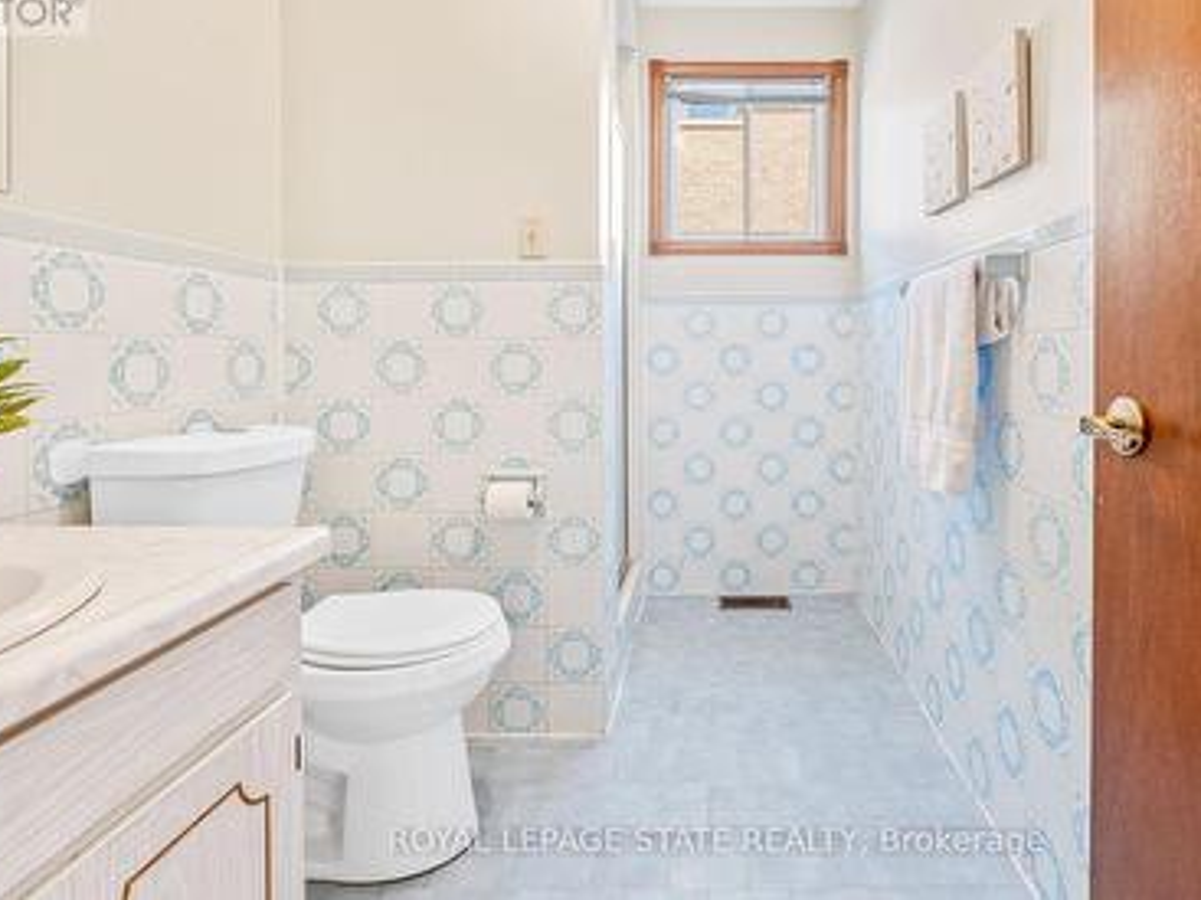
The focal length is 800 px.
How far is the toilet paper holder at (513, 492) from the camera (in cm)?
202.5
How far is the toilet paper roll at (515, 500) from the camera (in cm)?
194.7
